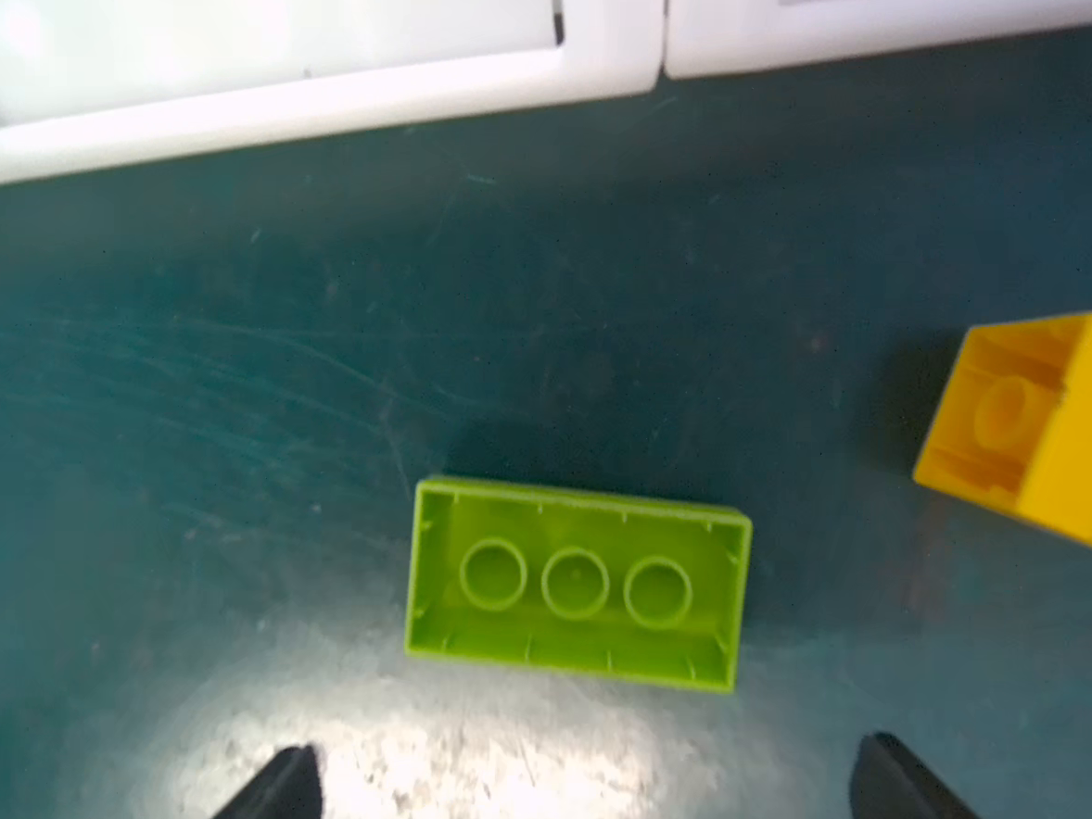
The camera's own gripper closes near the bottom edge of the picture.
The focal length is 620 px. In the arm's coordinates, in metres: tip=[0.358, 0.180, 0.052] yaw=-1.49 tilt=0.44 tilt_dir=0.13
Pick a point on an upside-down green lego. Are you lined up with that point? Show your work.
Upside-down green lego: at (580, 583)
Where the gripper would land: (584, 691)
Gap right in the image ≈ -0.001 m
Gap up in the image ≈ 0.024 m
Image right, in the arm's axes = (cos(yaw), sin(yaw)) = (cos(-1.49), sin(-1.49)) = (0.081, -0.997)
Image up, in the arm's axes = (-sin(yaw), cos(yaw)) = (0.997, 0.081)
Move = gap right * image right + gap up * image up = -0.001 * (0.081, -0.997) + 0.024 * (0.997, 0.081) = (0.024, 0.003) m
Goal = tip + move = (0.358, 0.180) + (0.024, 0.003) = (0.382, 0.183) m
Distance to move = sqrt(0.024^2 + 0.003^2) = 0.024 m
Lined up (within 0.02 m)? 0.024 >= 0.02, so no
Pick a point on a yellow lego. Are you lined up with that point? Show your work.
Yellow lego: at (1047, 427)
Where the gripper would land: (584, 691)
Gap right in the image ≈ 0.074 m
Gap up in the image ≈ 0.053 m
Image right, in the arm's axes = (cos(yaw), sin(yaw)) = (cos(-1.49), sin(-1.49)) = (0.081, -0.997)
Image up, in the arm's axes = (-sin(yaw), cos(yaw)) = (0.997, 0.081)
Move = gap right * image right + gap up * image up = 0.074 * (0.081, -0.997) + 0.053 * (0.997, 0.081) = (0.059, -0.069) m
Goal = tip + move = (0.358, 0.180) + (0.059, -0.069) = (0.417, 0.111) m
Distance to move = sqrt(0.059^2 + (-0.069)^2) = 0.091 m
Lined up (within 0.02 m)? 0.091 >= 0.02, so no
